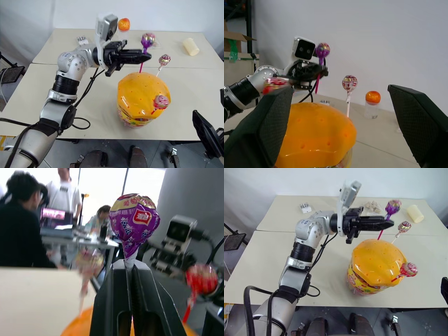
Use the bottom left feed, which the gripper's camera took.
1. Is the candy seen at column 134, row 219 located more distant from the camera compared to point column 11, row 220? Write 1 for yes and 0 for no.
0
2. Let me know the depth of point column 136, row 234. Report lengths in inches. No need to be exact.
4
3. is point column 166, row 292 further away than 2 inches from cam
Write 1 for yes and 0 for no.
1
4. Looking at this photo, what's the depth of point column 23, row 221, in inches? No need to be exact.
36
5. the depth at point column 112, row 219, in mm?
96
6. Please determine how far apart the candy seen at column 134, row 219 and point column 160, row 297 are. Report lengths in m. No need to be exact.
0.05
